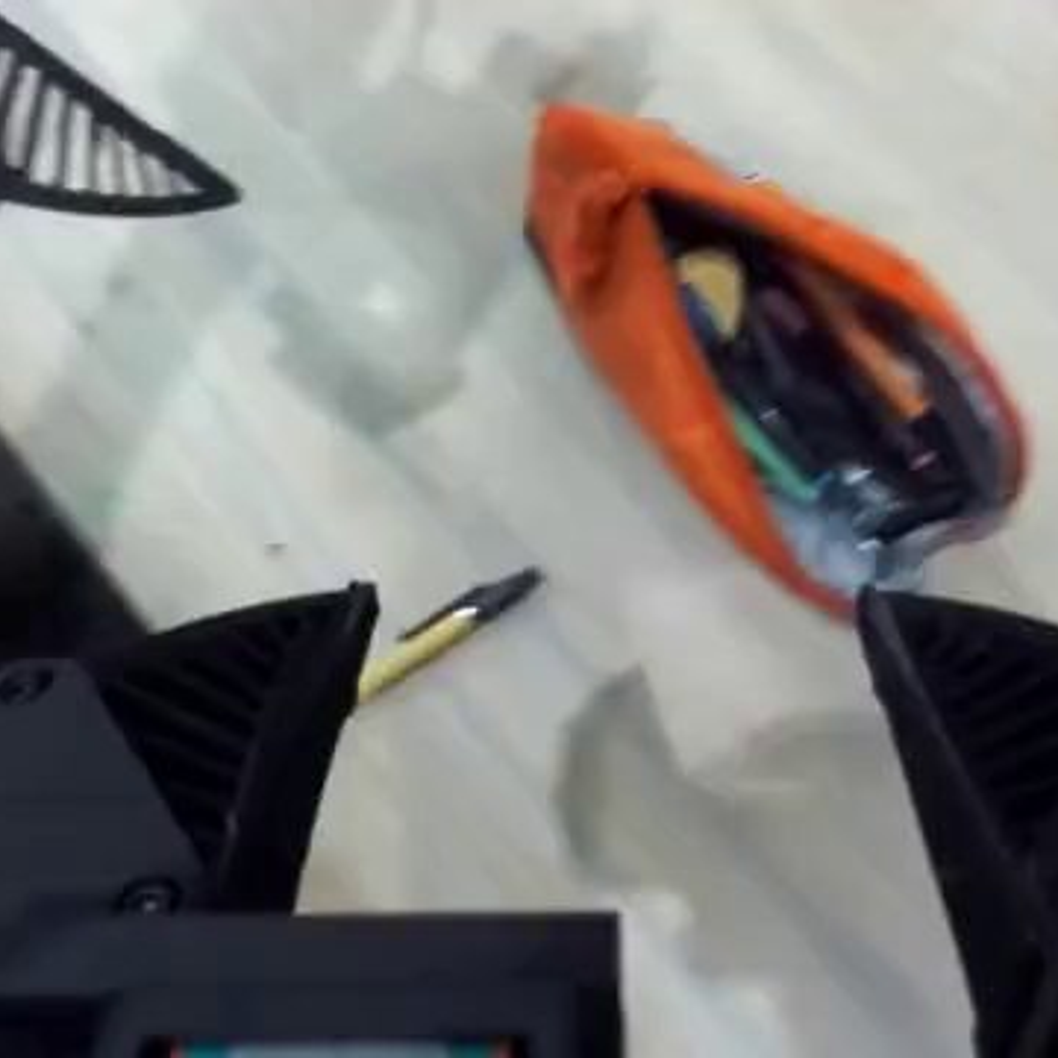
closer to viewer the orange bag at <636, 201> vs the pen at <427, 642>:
The orange bag
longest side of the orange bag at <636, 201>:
19.9 cm
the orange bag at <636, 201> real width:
10.2 cm
